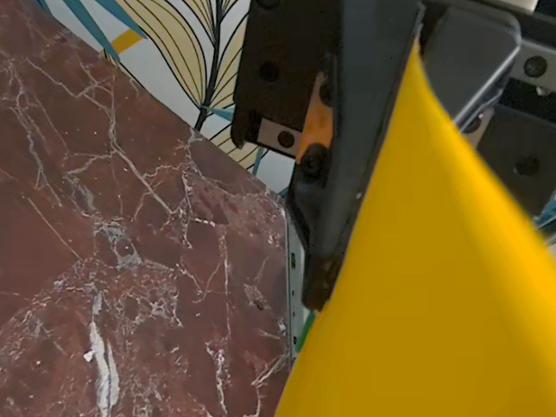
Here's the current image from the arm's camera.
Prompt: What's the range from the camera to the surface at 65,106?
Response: 21.2 in

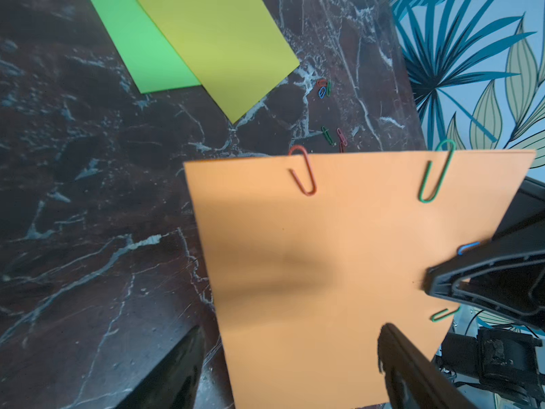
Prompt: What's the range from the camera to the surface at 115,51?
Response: 7.1 in

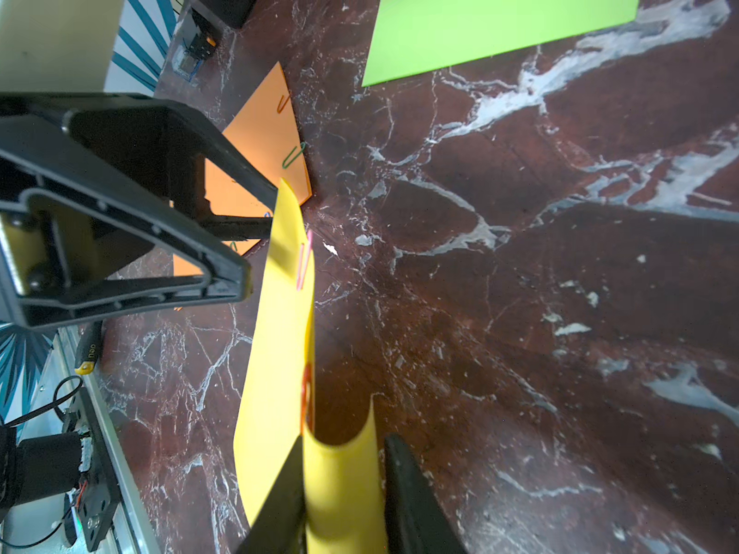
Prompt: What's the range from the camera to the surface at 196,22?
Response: 14.6 in

